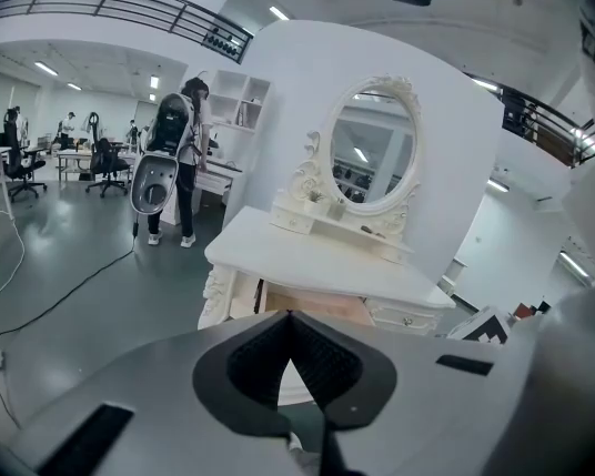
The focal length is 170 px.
Query: In this picture, how far from the camera is the surface at (266,89)?
Result: Roughly 1456 millimetres from the viewpoint.
Query: farther from camera: the surface at (178,239) or the surface at (161,202)?
Result: The surface at (178,239) is further away.
Query: Give me the range from the camera to the surface at (198,230).
Result: Close to 1794 millimetres.
